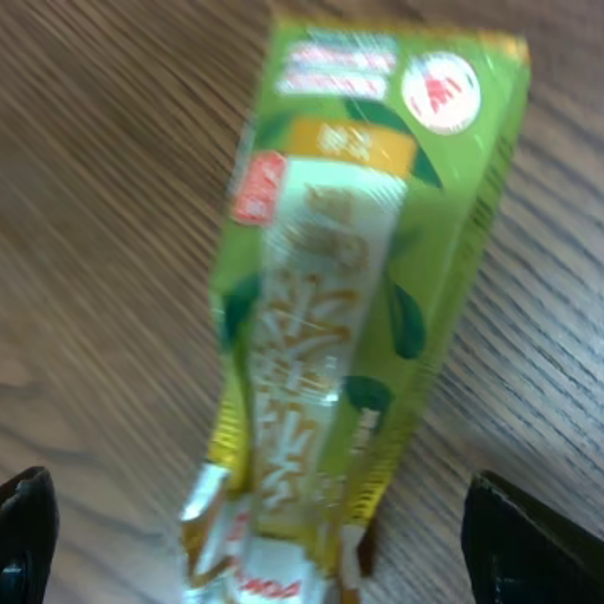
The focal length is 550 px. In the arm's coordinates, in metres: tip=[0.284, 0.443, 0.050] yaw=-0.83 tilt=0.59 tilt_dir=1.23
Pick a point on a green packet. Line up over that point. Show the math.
Green packet: pixel (380, 143)
Going straight down, the gripper lands at: (320, 444)
Error right in the picture ≈ 0.021 m
Error up in the picture ≈ 0.066 m
Picture right, in the arm's axes = (cos(yaw), sin(yaw)) = (cos(-0.83), sin(-0.83)) = (0.675, -0.738)
Picture up, in the arm's axes = (-sin(yaw), cos(yaw)) = (0.738, 0.675)
Move = error right × picture right + error up × picture up = 0.021 × (0.675, -0.738) + 0.066 × (0.738, 0.675) = (0.063, 0.029) m
Goal = tip + move = (0.284, 0.443) + (0.063, 0.029) = (0.347, 0.472) m
Length of the move = √(0.063² + 0.029²) = 0.069 m
Lined up already (within 0.02 m)? 0.069 ≥ 0.02, so no
